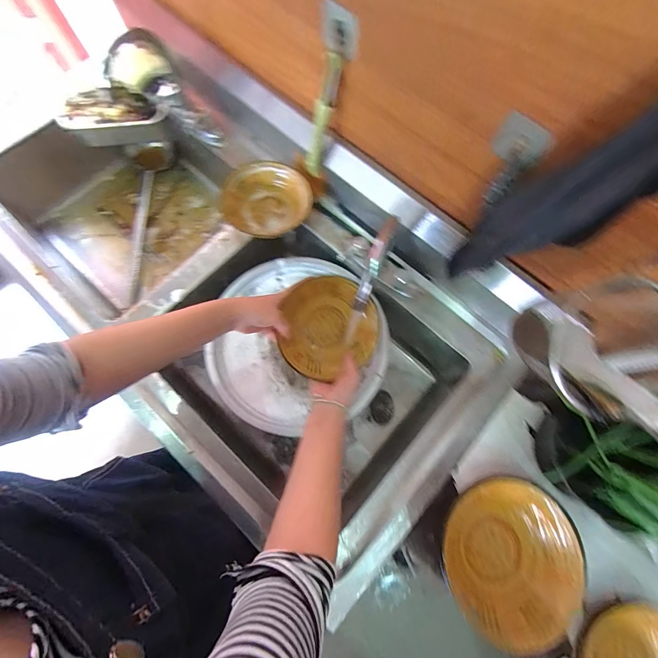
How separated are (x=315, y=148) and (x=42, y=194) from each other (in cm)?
76.7

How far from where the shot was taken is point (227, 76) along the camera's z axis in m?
0.72

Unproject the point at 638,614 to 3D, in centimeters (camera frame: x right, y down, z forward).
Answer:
(42.1, 38.7, 45.5)

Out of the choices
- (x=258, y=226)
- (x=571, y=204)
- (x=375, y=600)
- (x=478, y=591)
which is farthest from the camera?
(x=375, y=600)

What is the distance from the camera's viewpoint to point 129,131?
76.4 cm

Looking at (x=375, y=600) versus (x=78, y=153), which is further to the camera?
(x=375, y=600)

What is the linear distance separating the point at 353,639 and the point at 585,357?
1.22 metres

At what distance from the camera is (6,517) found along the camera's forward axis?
218 millimetres

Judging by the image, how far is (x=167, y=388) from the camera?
0.59 metres

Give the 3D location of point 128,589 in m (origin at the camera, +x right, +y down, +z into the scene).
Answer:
(-0.133, 0.173, 0.222)

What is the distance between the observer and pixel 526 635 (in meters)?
0.45

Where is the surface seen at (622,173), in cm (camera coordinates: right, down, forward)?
(26.6, -14.2, 30.4)

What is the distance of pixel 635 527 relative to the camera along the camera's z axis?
0.46 metres

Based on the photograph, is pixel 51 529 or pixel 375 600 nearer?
pixel 51 529

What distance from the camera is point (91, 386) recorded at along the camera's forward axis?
382 mm

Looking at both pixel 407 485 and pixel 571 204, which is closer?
pixel 571 204

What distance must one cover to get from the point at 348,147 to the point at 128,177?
670 millimetres

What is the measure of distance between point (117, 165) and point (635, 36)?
39.86 inches

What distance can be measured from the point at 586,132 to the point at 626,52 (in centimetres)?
6.3

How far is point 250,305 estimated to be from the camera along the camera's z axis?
0.51 m

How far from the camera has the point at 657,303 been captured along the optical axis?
430 mm

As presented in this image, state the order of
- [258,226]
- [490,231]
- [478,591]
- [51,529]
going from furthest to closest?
1. [258,226]
2. [478,591]
3. [490,231]
4. [51,529]

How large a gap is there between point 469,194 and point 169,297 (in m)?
0.55
